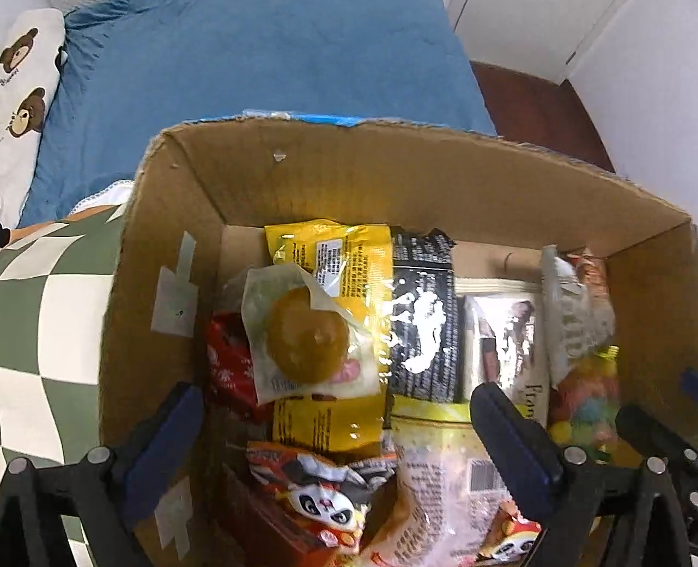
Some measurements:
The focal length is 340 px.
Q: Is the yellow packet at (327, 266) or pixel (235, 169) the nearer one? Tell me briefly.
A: The nearer one is pixel (235, 169).
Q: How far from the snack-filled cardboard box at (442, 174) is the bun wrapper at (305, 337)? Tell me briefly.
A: Around 9.3 centimetres.
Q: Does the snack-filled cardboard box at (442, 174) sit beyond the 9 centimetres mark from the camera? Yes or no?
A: yes
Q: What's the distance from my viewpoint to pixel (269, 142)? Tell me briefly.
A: Close to 12.0 centimetres.
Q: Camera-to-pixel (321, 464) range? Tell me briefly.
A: Around 14.8 centimetres.
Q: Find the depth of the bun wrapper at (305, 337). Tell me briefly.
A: Approximately 14.2 centimetres.
